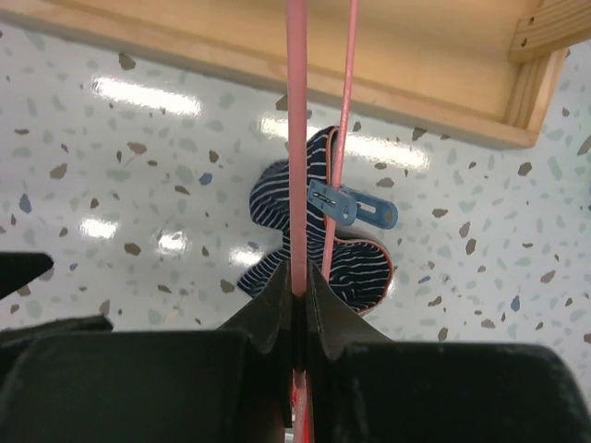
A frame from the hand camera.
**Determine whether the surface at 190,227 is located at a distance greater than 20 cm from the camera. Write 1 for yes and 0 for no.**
1

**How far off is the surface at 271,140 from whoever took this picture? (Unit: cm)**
40.6 cm

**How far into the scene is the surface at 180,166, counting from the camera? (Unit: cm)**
40.3 cm

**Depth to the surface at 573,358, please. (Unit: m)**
0.489 m

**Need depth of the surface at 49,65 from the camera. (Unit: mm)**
374 mm

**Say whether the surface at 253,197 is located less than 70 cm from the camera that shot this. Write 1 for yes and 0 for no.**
1

